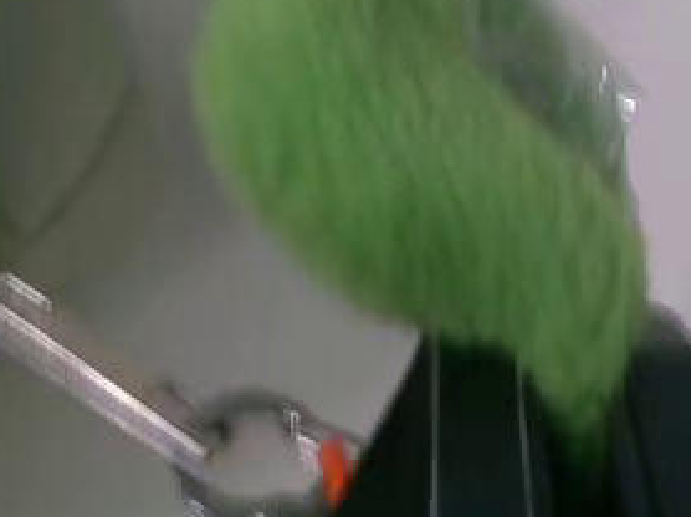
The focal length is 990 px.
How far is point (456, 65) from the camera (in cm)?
7.2
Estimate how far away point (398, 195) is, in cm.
6.8
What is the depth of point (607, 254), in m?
0.069
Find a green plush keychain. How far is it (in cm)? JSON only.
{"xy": [416, 175], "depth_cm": 6.8}
